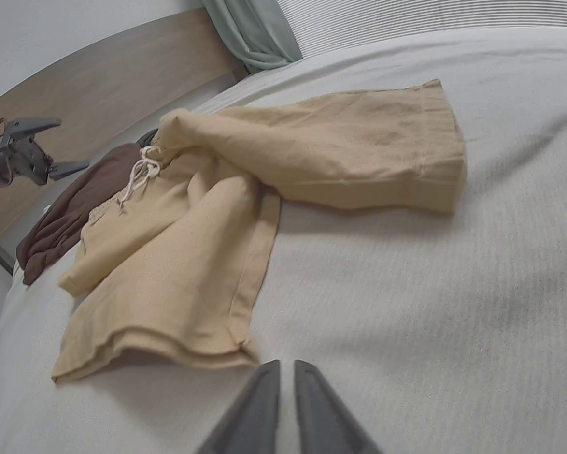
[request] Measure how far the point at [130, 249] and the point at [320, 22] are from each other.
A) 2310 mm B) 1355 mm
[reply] B) 1355 mm
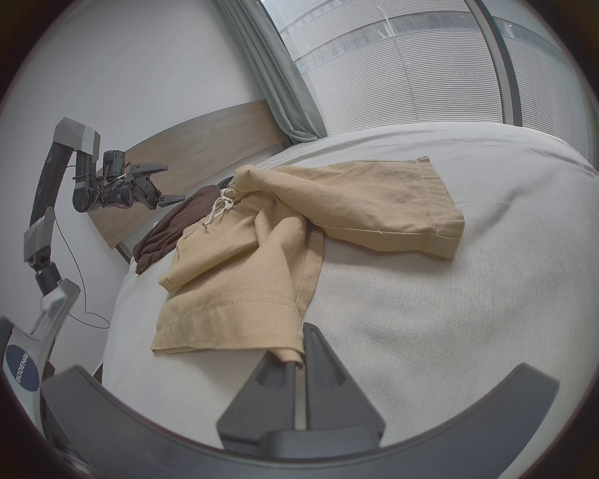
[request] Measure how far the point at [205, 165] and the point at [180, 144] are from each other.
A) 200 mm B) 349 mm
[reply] A) 200 mm
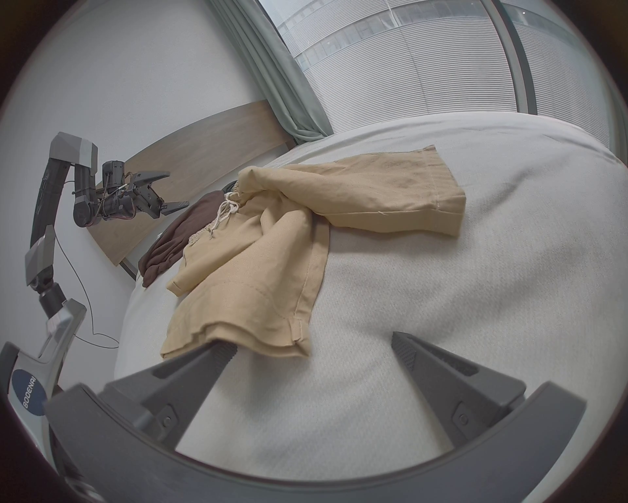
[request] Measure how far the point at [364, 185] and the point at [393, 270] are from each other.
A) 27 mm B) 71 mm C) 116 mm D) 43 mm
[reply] B) 71 mm
